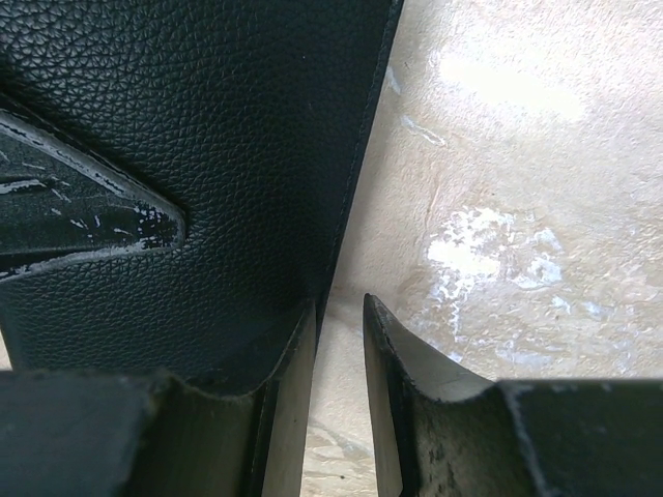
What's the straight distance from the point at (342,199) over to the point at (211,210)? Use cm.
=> approximately 4cm
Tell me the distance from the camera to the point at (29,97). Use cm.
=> approximately 12cm
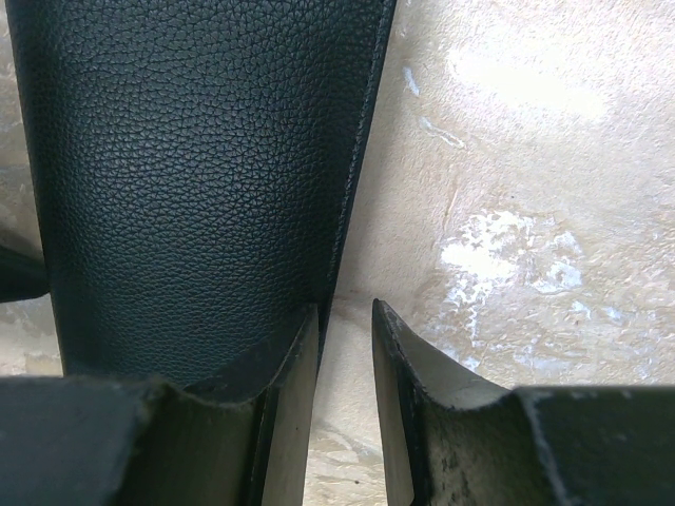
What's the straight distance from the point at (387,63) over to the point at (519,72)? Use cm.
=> approximately 4cm
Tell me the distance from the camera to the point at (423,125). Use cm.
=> approximately 14cm
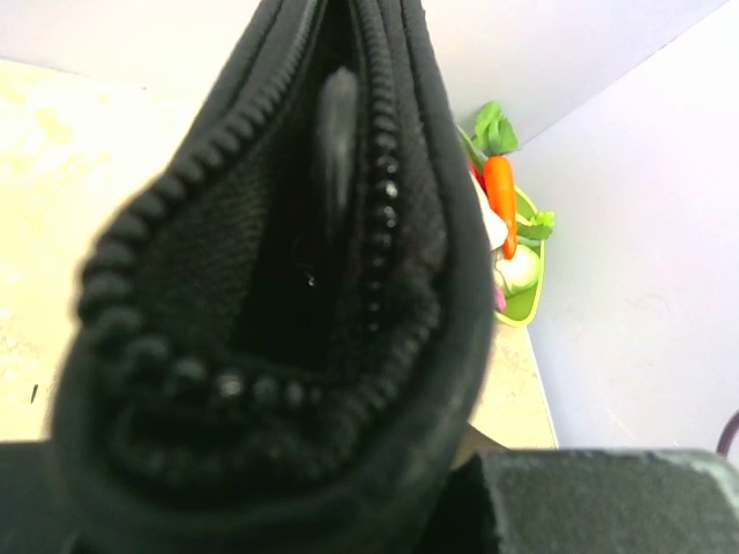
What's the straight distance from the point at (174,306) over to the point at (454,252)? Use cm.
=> approximately 4cm
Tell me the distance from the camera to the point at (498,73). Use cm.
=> approximately 69cm
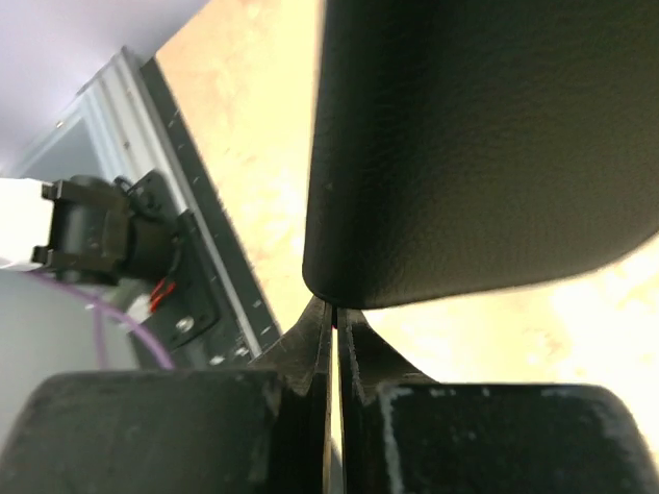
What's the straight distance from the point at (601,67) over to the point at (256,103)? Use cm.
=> approximately 41cm
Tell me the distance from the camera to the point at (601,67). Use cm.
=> approximately 8cm
